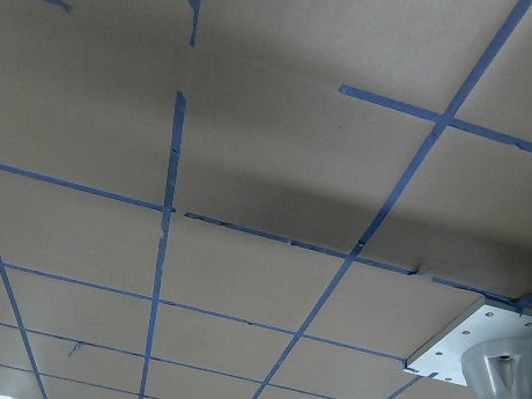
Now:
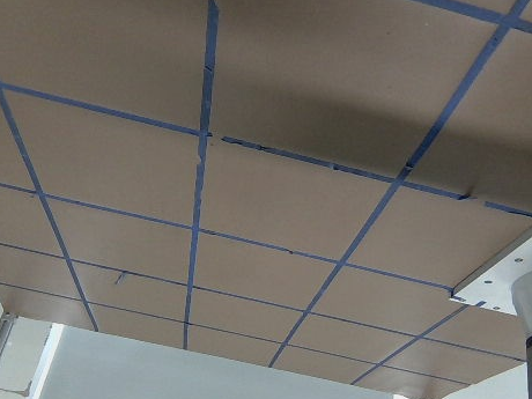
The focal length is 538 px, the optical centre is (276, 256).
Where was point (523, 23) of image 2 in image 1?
[457, 122]
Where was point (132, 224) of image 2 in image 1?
[91, 295]
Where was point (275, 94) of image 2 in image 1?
[237, 175]
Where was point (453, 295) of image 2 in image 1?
[407, 366]
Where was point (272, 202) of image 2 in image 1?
[232, 275]
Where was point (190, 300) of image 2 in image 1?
[146, 371]
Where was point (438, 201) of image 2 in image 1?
[389, 277]
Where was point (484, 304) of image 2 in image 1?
[436, 375]
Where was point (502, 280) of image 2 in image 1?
[452, 352]
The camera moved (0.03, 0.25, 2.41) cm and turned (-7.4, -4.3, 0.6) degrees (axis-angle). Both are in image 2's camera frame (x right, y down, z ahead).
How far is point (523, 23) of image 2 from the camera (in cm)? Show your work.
Match in image 1: (457, 122)
Lens distortion: small
Without the rotation = (457, 122) rotated by (7.4, 4.3, -0.6) degrees = (510, 38)
Parallax in y = 38 - 23 = 15 px
Pixels from centre = 38 - 256 = -218 px
Depth = (focal length · move down - pixels from centre · move ahead) / parallax = (538 · 0.25 - (-218) · 2.41) / 15 = (134.5 - (-525.38)) / 15 = 659.88 / 15 = 44.0 cm
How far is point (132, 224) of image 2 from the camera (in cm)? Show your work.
Match in image 1: (91, 295)
Lens distortion: small
Without the rotation = (91, 295) rotated by (7.4, 4.3, -0.6) degrees = (135, 227)
Parallax in x = 135 - 132 = 3 px, too small to triangulate
Estimated depth ≈ 86.5 cm
